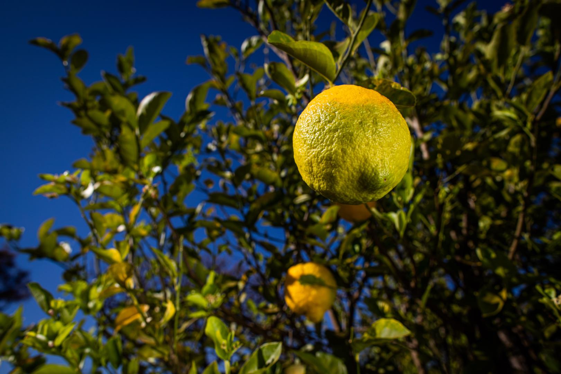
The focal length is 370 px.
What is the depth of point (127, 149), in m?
0.47
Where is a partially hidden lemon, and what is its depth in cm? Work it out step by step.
Position in the image: (352, 144)
Endpoints: (317, 96), (385, 193)
Apparent size = √((385 - 317)² + (193 - 96)²) = 118 px
Real size ≈ 7.5 cm
Depth = focal length × real size / apparent size = 370 × 7.5 / 118 = 23.5 cm
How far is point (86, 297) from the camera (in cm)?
49.2
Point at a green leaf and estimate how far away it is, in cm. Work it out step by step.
Position in the image: (306, 53)
Endpoints: (271, 33), (336, 69)
Apparent size = √((336 - 271)² + (69 - 33)²) = 74 px
Real size ≈ 5.1 cm
Depth = focal length × real size / apparent size = 370 × 5.1 / 74 = 25.5 cm
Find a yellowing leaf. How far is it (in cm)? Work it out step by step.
Position in the image: (130, 315)
Endpoints: (115, 324), (148, 305)
Apparent size = √((148 - 115)² + (324 - 305)²) = 38 px
Real size ≈ 4.9 cm
Depth = focal length × real size / apparent size = 370 × 4.9 / 38 = 47.7 cm
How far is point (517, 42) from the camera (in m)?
0.49
